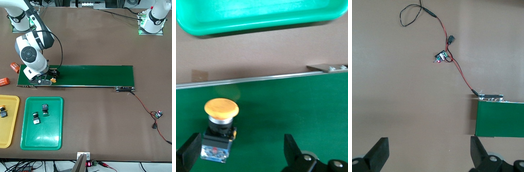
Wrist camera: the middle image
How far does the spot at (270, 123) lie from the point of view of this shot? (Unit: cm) Its depth is about 19 cm.
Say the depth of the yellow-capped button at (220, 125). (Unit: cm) 16 cm from the camera.
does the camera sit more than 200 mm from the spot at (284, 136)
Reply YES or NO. NO
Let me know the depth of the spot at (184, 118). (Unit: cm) It's about 18 cm away.
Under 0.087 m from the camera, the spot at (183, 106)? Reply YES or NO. NO
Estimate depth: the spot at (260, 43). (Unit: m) Roughly 0.23 m from the viewpoint.
